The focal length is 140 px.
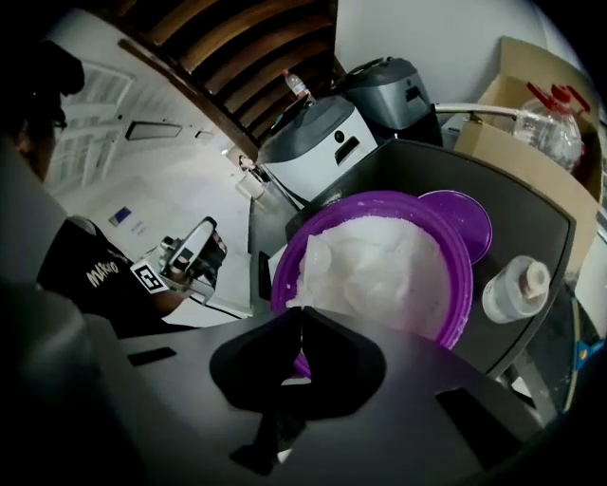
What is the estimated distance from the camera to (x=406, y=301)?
9.6cm

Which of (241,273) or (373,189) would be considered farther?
(241,273)

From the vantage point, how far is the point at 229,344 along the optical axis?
0.052 meters

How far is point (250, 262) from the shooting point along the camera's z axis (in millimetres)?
2160

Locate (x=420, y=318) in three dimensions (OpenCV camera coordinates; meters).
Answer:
(0.091, 0.063, 0.084)

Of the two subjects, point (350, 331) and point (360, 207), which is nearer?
point (350, 331)

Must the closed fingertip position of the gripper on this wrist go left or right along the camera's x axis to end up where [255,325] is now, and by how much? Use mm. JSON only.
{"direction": "left", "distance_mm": 20}

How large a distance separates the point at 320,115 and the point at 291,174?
0.893ft

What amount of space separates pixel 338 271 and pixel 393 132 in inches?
41.09

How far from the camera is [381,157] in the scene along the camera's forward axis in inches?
15.56

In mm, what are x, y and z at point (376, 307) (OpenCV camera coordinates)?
(63, 60, 110)

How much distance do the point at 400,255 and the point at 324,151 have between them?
1.789 feet

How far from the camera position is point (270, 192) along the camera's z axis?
133.90 inches

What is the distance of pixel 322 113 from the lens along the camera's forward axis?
0.456 meters

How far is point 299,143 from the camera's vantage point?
1.628ft

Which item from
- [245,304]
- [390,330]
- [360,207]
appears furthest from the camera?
[245,304]

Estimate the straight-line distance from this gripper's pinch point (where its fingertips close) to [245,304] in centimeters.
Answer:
176.8

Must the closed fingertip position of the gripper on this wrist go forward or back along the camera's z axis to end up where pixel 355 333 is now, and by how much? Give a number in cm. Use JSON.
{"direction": "back", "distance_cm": 4.3}

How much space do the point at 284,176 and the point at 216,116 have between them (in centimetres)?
125.7

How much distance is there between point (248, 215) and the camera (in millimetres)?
3078

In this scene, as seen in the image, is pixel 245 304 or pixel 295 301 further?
pixel 245 304

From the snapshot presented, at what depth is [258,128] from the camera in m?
1.376

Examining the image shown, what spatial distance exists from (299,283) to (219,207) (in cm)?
280.3

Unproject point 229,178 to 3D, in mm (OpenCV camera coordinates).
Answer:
(-1971, -1552, 3370)

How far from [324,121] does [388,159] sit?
0.977 feet

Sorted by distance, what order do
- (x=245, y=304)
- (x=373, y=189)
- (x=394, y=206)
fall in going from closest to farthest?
(x=394, y=206) → (x=373, y=189) → (x=245, y=304)

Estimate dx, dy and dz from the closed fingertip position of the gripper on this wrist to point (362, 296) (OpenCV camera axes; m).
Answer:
(0.062, 0.002, 0.017)
